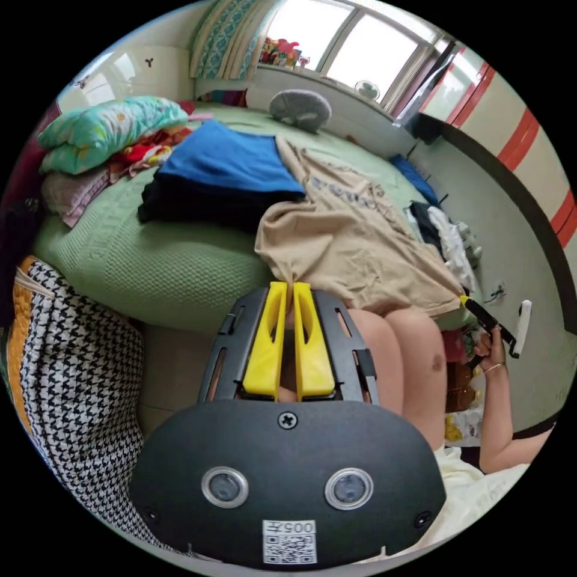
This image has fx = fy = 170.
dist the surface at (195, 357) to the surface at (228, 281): 0.500 m
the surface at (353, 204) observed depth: 0.461 m
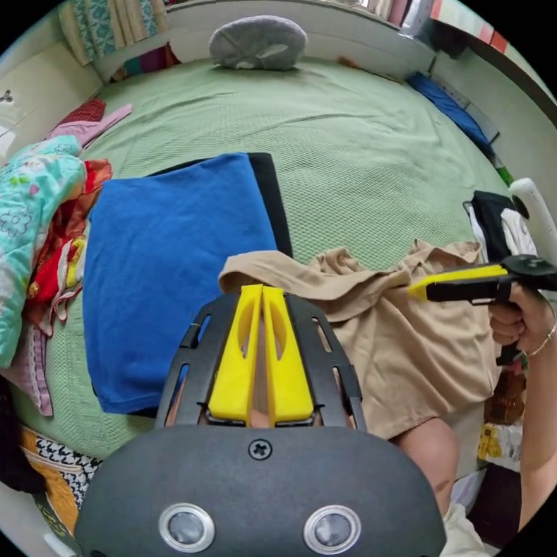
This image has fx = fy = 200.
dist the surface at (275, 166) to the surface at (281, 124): 0.179 m
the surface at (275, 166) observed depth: 0.363 m
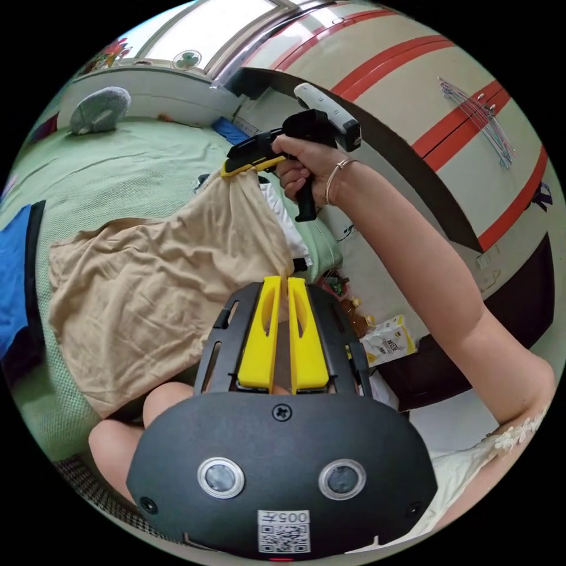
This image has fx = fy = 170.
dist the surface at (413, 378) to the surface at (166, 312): 2.141 m
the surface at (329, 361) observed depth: 0.069 m
